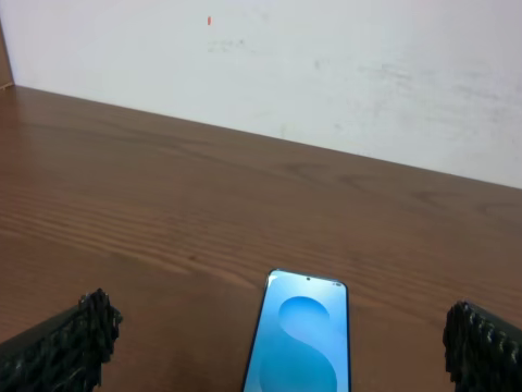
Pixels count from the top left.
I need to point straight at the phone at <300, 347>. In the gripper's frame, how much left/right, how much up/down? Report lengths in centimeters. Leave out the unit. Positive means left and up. -1.6, -15.0
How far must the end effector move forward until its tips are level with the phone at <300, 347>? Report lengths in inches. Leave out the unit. 4.7
